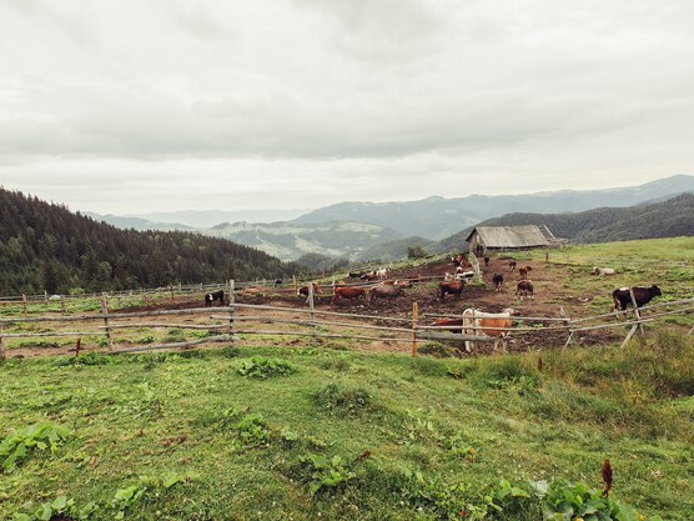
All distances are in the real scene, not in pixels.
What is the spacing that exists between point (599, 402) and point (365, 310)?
45.6 ft

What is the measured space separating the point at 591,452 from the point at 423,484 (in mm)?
3065

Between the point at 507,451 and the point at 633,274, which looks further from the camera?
the point at 633,274

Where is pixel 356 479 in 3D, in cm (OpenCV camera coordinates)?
(12, 289, 477)

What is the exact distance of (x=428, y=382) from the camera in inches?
354

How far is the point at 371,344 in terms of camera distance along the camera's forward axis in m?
13.7

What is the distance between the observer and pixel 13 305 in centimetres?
3709

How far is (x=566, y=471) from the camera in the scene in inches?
208

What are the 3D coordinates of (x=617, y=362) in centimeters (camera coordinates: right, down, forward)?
(669, 255, 907)

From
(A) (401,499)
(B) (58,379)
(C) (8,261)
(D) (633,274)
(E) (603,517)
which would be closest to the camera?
(E) (603,517)

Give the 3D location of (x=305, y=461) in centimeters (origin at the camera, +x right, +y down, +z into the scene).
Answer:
(-58, 281, 502)

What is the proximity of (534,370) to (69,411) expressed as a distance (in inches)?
404

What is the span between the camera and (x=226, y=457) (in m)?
5.13

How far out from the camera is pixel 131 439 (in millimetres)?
5657

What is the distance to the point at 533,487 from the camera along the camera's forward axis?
15.0ft

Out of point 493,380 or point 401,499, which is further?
point 493,380

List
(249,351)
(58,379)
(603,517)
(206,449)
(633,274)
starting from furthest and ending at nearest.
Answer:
(633,274) → (249,351) → (58,379) → (206,449) → (603,517)

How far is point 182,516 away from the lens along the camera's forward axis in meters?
4.14

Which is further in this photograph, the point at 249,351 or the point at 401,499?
the point at 249,351

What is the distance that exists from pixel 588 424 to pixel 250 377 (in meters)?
6.93

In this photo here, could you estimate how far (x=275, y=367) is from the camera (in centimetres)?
855

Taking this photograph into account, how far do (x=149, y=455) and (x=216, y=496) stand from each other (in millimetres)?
1537

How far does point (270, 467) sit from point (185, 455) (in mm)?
1317
